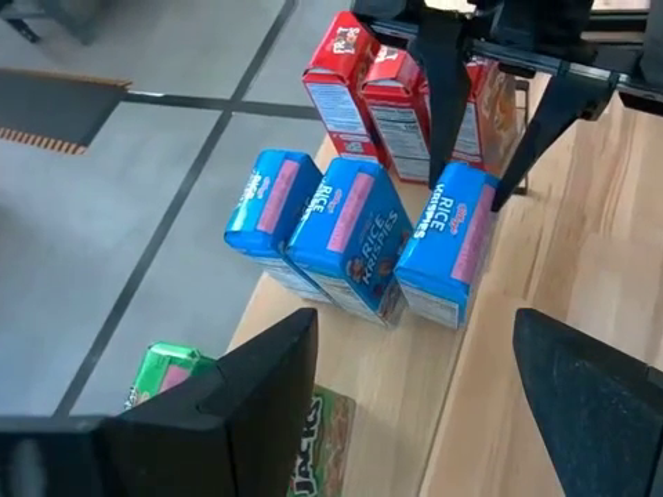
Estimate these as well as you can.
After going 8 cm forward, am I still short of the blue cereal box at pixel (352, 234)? yep
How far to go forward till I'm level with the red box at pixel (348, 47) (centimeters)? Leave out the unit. 27.2
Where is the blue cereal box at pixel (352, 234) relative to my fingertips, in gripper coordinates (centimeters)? left 2.8; down 2.7; forward 16.1
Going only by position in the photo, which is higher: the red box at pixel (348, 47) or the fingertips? the red box at pixel (348, 47)
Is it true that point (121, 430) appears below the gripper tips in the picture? yep
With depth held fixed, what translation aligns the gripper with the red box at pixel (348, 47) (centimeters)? left 3.6; up 8.6
